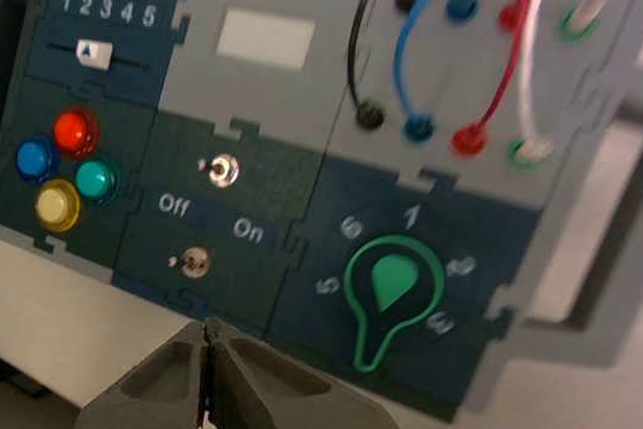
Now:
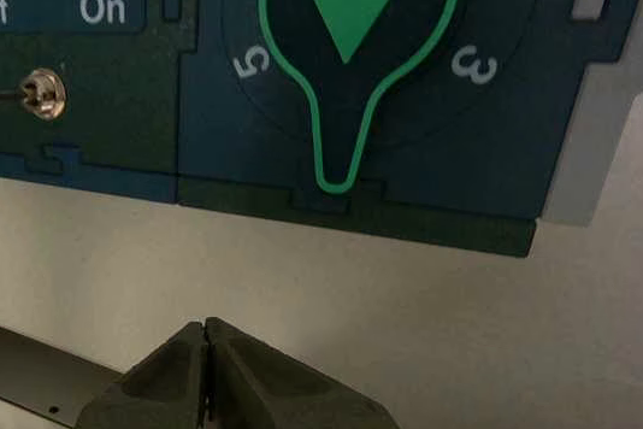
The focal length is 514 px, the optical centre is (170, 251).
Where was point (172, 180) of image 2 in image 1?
[262, 333]
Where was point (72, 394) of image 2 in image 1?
out of view
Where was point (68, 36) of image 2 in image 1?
[221, 237]
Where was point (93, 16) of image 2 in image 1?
[241, 232]
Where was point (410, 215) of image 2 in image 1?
[396, 387]
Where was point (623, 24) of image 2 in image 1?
[505, 325]
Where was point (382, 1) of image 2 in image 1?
[404, 289]
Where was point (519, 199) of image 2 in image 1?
[452, 393]
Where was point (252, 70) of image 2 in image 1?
[325, 290]
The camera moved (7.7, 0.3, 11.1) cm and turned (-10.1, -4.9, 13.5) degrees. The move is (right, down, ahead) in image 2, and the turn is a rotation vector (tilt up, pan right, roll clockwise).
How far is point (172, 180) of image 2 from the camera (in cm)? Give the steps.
Same point in image 1: (262, 333)
Lens distortion: small
Corrected for the turn = (262, 333) rotated by (10.1, 4.9, -13.5) degrees = (313, 214)
Disparity in x = 313 - 172 = 141 px
Pixels from centre = 313 - 170 = 143 px
Depth = (focal length · move right - pixels from centre · move ahead) / disparity = (514 · 7.7 - 143 · 11.1) / 141 = (3957.8 - 1587.3) / 141 = 2370.5 / 141 = 16.8 cm
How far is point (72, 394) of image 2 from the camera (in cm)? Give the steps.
Same point in image 1: out of view, so can't triangulate
Depth ≈ 53.3 cm
